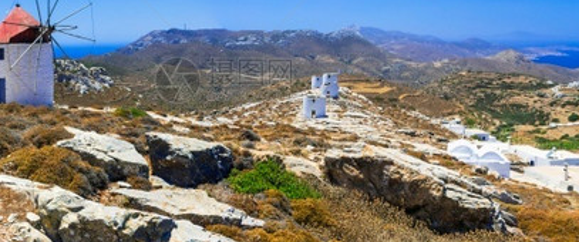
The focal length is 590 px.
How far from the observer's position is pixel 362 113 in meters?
48.0

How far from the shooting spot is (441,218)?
46.1 feet

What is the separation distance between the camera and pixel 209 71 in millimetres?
69880

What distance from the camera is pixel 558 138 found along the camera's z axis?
218 ft

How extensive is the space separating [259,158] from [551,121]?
70.1m

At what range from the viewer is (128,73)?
6766 cm

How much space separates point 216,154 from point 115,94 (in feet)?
98.3

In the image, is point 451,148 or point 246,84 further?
point 246,84

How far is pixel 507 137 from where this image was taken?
62918 mm

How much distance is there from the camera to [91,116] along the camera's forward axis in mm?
20613

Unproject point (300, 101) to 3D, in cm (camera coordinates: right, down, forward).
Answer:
(81, -161, 4899)

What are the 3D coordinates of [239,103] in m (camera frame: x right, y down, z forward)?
(-4.74, -1.67, 54.99)

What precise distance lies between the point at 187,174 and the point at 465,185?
707 cm

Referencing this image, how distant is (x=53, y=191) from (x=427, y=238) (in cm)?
668

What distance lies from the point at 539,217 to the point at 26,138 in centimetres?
1300

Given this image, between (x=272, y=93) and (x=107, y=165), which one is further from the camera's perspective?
(x=272, y=93)

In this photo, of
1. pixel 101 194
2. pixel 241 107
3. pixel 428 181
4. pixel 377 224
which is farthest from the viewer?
pixel 241 107

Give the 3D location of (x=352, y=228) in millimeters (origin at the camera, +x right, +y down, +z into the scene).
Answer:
(1133, 2002, 11509)

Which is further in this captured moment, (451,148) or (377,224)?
(451,148)

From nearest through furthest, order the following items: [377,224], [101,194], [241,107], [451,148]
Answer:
[101,194]
[377,224]
[451,148]
[241,107]

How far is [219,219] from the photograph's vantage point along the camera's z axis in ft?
32.0

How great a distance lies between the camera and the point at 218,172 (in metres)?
14.3

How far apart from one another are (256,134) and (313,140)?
2.45 meters
